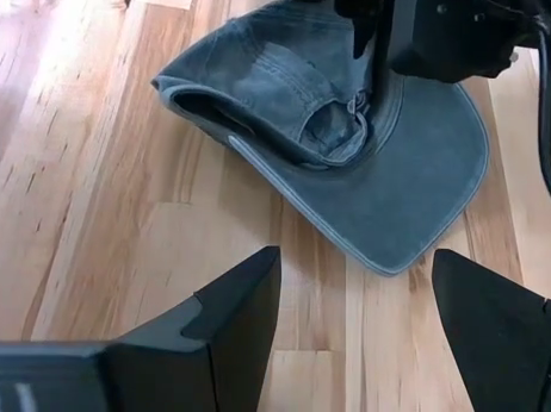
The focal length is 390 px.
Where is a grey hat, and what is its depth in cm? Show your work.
Location: (376, 167)
Edges: (225, 24), (457, 213)
Size in the image = √((457 − 225)² + (213 − 24)²) = 299 px
Real size ≈ 21.4 cm
Distance from the camera = focal length × real size ÷ size in the image = 390 × 21.4 ÷ 299 = 27.9 cm
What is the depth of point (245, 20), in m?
0.282
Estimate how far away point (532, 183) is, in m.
0.314
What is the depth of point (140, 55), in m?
0.286
